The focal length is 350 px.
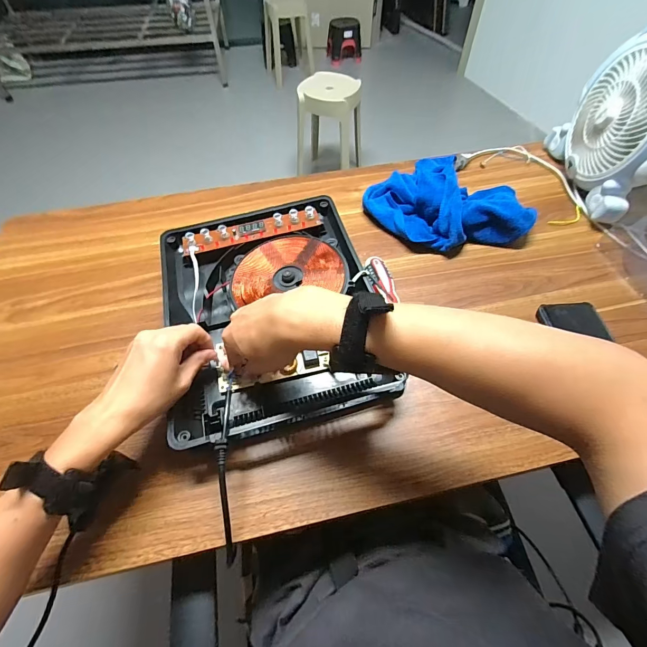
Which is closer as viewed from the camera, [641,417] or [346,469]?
[641,417]

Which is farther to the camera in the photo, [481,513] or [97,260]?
[97,260]

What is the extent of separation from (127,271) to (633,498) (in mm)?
639

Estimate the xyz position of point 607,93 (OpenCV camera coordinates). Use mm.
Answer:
(485, -393, 599)

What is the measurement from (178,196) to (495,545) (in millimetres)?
764

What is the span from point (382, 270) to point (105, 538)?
456mm

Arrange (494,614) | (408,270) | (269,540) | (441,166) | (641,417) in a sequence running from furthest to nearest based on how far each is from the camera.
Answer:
(441,166)
(408,270)
(269,540)
(494,614)
(641,417)

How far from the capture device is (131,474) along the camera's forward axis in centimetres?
38.6

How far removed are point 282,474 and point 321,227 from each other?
366mm

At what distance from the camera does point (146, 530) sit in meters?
0.37

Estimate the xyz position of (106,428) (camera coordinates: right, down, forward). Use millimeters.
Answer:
(-197, 95, 317)

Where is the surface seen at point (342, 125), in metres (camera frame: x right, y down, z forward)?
(0.087, -0.892, 1.581)

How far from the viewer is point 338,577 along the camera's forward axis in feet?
1.32

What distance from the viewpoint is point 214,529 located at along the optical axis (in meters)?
0.37

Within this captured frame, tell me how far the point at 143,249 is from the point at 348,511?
51.3 centimetres

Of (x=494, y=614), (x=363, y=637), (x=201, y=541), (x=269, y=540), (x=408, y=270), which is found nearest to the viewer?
(x=494, y=614)

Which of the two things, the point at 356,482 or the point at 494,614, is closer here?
the point at 494,614

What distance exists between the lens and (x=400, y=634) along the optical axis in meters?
0.30

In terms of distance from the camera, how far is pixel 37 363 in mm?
476

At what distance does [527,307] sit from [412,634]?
42.6 centimetres

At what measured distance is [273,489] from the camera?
0.39 metres

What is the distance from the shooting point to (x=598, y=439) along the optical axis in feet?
0.70

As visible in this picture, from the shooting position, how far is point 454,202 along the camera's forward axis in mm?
560
